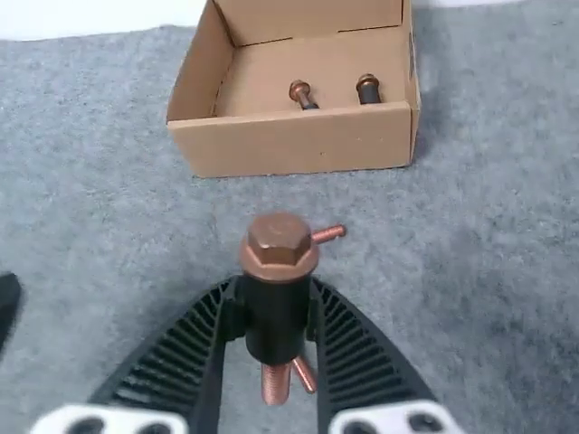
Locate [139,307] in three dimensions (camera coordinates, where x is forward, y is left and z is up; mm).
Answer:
(318, 123, -70)

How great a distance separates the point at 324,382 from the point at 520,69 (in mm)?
371

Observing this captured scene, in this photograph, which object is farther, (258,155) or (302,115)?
(258,155)

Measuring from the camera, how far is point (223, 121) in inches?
12.02

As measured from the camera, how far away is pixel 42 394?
298 millimetres

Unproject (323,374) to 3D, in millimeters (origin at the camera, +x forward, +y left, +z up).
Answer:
(90, -6, -35)

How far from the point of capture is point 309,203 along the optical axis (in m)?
0.33

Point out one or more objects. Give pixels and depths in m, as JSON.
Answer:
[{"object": "held bolt", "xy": [279, 246], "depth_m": 0.106}, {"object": "held sleeve", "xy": [274, 317], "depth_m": 0.116}]

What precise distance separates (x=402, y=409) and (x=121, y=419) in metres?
0.05

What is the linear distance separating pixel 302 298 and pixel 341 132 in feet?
0.67

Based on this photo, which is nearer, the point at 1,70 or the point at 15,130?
the point at 15,130

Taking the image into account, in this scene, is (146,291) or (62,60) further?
(62,60)

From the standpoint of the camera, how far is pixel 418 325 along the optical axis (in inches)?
10.54

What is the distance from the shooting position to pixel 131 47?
0.51 meters

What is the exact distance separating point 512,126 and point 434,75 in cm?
8.8

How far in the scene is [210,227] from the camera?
342mm

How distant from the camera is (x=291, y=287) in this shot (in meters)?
0.11

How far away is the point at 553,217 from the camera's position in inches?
11.21
